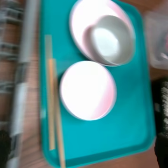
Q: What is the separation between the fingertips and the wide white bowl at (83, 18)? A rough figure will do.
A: 34 cm
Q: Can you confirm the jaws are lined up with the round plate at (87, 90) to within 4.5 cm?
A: no
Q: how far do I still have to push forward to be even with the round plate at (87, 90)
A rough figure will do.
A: 21 cm
